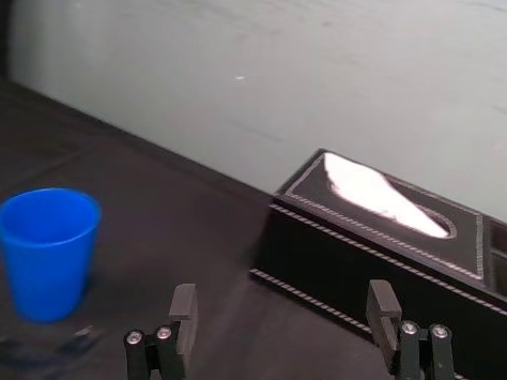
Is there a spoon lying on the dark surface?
No, there is no spoon on the dark surface.
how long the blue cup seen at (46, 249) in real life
Approx. 3.7 in
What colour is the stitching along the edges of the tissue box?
The stitching is white or light grey.
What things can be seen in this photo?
A blue cup, a black tissue box with tissue, and two gripper fingers.
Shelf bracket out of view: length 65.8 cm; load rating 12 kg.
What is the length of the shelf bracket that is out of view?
The shelf bracket is 65.8 cm long.
